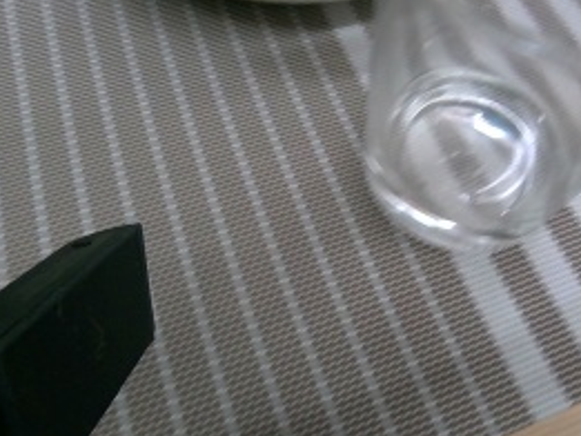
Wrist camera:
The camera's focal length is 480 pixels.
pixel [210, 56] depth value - 18.3 centimetres
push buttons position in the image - No push buttons visible
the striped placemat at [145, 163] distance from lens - 16.3 centimetres
